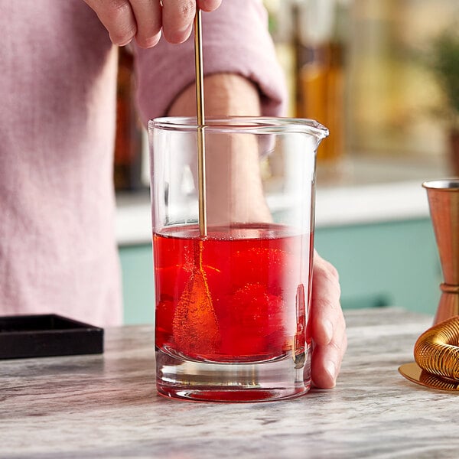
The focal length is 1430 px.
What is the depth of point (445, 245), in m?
0.895
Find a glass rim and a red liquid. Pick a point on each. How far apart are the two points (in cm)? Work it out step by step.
Glass rim: at (242, 124), depth ≈ 81.1 cm
Red liquid: at (231, 292), depth ≈ 77.9 cm
Gap across the image ≈ 9.4 cm
Depth gap = 81.1 - 77.9 = 3.2 cm
Distance = √(gap across the image² + depth gap²) = √(9.4² + 3.2²) = 9.9 cm
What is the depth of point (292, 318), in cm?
79.9
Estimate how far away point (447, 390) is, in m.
0.811
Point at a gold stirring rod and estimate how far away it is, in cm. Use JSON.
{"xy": [201, 121], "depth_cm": 79.8}
